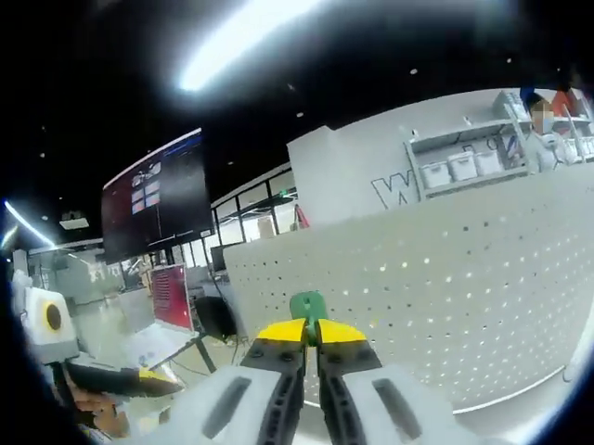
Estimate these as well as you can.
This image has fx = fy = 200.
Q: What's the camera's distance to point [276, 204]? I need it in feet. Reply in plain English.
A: 14 feet.
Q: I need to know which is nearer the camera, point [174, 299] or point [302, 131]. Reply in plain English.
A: Point [174, 299], by the look of it.
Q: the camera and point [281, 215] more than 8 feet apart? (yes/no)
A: yes
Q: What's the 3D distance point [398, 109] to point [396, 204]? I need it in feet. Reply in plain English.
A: That's roughly 5 feet.
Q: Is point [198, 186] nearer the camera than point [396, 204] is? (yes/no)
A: yes
